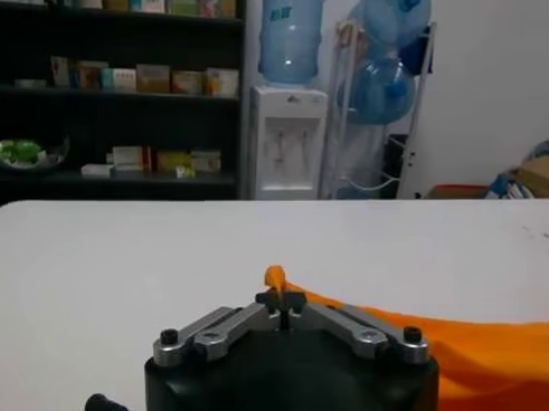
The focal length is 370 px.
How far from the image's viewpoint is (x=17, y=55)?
1.644 m

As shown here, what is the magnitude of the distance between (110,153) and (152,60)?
0.494m

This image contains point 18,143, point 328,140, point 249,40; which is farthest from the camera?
point 328,140

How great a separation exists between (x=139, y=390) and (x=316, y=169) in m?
1.486

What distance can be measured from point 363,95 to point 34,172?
4.899 feet

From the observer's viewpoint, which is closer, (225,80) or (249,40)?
(225,80)

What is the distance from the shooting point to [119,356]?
12.24 inches

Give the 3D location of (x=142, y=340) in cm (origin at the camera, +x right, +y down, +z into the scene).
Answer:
(-12.1, 12.3, 33.1)

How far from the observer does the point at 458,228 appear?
1.974ft

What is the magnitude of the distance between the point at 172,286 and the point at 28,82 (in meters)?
1.687

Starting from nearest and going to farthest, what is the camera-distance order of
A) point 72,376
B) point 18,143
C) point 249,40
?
point 72,376 < point 18,143 < point 249,40

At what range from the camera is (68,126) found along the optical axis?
1773 millimetres

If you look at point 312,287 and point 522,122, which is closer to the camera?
point 312,287

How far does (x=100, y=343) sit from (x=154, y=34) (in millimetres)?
1724

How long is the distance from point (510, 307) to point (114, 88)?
1.718 metres

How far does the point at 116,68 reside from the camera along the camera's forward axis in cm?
174.3

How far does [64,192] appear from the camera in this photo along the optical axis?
72.03 inches

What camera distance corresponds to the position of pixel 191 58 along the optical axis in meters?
1.785

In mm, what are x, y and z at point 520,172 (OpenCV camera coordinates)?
(1424, -191, 2164)

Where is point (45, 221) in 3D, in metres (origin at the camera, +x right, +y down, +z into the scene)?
(-0.340, 0.024, 0.528)

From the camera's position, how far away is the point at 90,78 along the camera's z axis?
1.656m

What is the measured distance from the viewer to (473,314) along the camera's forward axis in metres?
0.401

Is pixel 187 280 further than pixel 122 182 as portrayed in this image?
No
